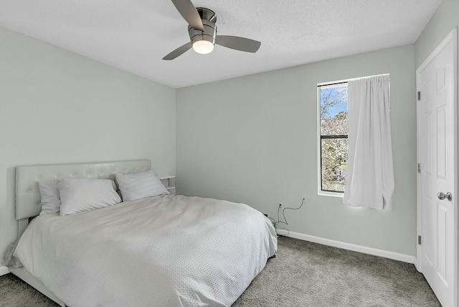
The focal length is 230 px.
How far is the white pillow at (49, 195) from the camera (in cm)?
240.3
